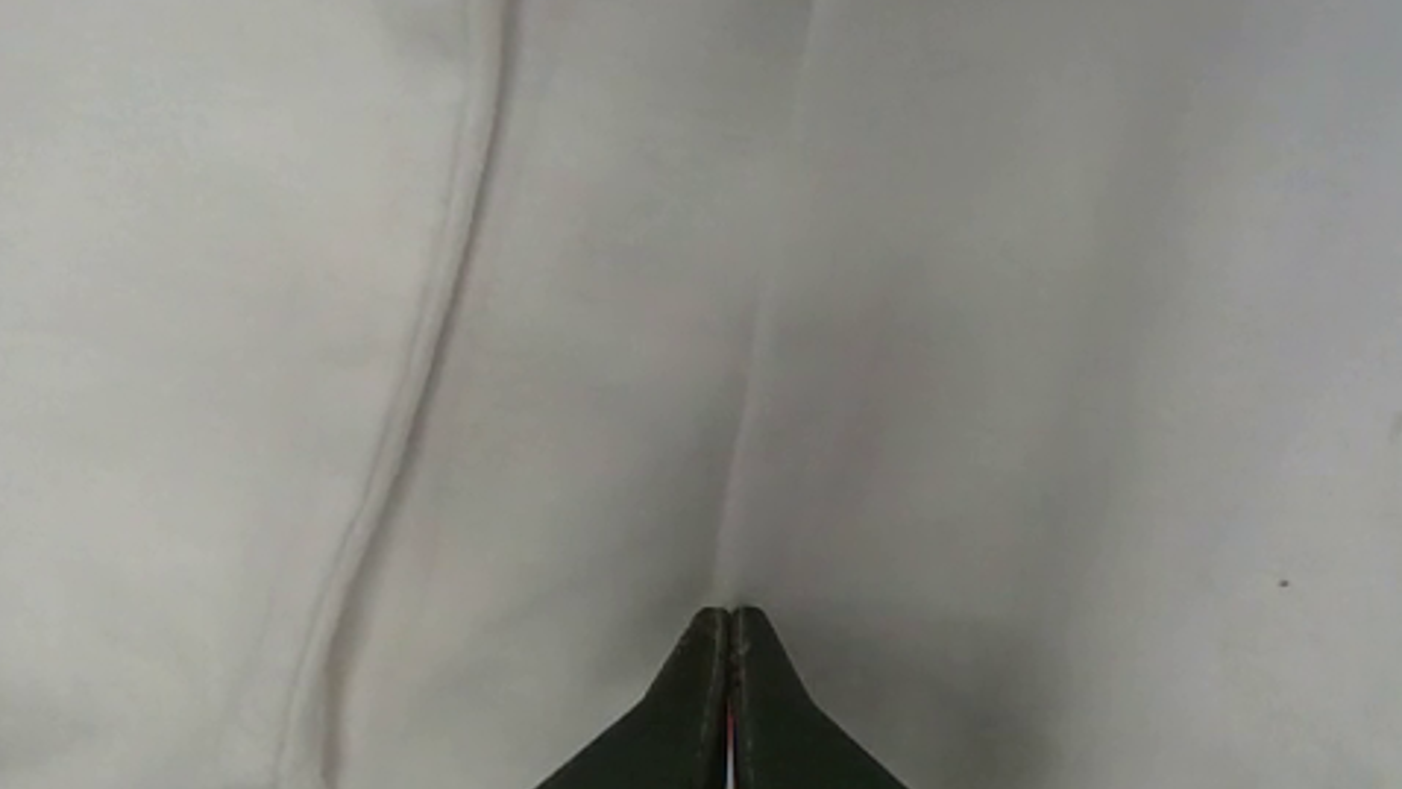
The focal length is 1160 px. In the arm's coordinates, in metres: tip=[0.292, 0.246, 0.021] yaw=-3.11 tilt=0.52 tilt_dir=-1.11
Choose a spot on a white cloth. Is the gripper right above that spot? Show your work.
White cloth: pixel (1048, 233)
Going straight down, the gripper lands at: (743, 608)
Error right in the image ≈ 0.035 m
Error up in the image ≈ 0.052 m
Image right, in the arm's axes = (cos(yaw), sin(yaw)) = (cos(-3.11), sin(-3.11)) = (-1.000, -0.032)
Image up, in the arm's axes = (-sin(yaw), cos(yaw)) = (0.032, -1.000)
Move = error right · image right + error up · image up = 0.035 · (-1.000, -0.032) + 0.052 · (0.032, -1.000) = (-0.033, -0.053) m
Goal = tip + move = (0.292, 0.246) + (-0.033, -0.053) = (0.259, 0.193) m
Distance to move = √((-0.033)² + (-0.053)²) = 0.062 m
Lined up (within 0.02 m)? 0.062 ≥ 0.02, so no
